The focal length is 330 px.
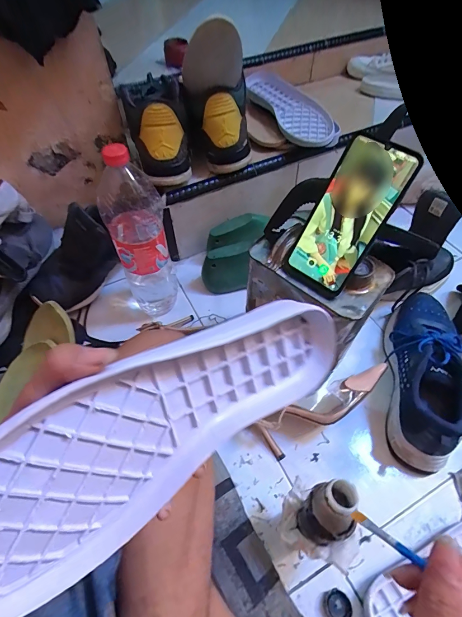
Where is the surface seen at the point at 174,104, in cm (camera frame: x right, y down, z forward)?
(-9.5, -34.2, 55.8)

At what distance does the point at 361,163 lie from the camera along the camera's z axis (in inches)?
13.75

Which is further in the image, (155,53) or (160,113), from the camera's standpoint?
(155,53)

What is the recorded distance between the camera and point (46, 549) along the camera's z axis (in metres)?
0.18

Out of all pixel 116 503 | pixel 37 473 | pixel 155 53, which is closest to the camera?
pixel 37 473

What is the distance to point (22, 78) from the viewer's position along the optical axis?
1.584 ft

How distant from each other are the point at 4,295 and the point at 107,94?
1.287 ft

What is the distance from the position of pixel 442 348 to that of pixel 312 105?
1.784 feet

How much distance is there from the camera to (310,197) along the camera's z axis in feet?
1.33

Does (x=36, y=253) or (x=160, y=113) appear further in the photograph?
(x=36, y=253)

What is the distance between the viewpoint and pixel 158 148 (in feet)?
1.86

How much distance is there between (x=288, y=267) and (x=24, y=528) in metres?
0.34

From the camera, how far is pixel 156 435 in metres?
0.21

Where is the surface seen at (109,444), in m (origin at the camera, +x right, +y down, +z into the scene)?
(-0.070, 0.078, 0.191)

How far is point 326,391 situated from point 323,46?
0.85 metres

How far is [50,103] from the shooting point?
0.55 m

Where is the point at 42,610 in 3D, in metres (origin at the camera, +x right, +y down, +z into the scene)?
(-0.169, 0.270, 0.297)

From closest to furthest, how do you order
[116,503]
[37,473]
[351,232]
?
[37,473] → [116,503] → [351,232]

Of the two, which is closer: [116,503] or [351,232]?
[116,503]

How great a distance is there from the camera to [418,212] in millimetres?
609

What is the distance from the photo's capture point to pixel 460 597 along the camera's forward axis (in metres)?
0.16

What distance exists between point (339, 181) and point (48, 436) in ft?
1.17

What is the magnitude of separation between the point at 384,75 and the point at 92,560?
3.550 ft
